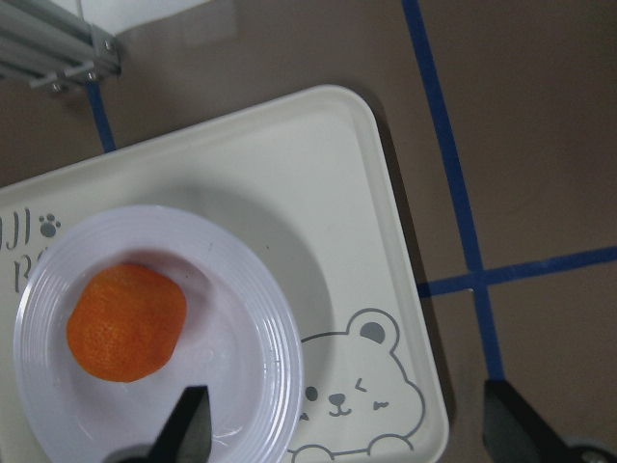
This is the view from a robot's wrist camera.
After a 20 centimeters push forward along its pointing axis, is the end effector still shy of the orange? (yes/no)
no
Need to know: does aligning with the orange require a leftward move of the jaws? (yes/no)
yes
